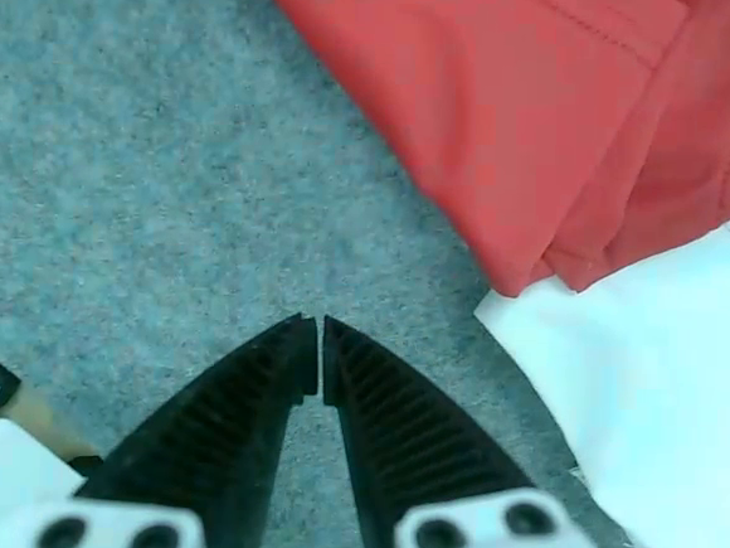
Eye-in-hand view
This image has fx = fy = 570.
### If you stretched a string from the grey table at (103, 154) straight to point (697, 379), how long would it be? Use cm.
About 21.1 centimeters

### What's the z-distance of point (380, 219) from the camera? Use cm.
About 18.6 centimeters

### Tell me how far into the scene the grey table at (103, 154) sits, measured from the camera. Use cm.
About 16.7 centimeters

### how far away is point (371, 368) from the camera in this shot
Use cm.
About 11.7 centimeters

### distance camera point (697, 379)
Use cm.
About 20.6 centimeters

### Which one is closer to the lens, point (127, 357) or point (631, 49), in this image?
Point (631, 49)

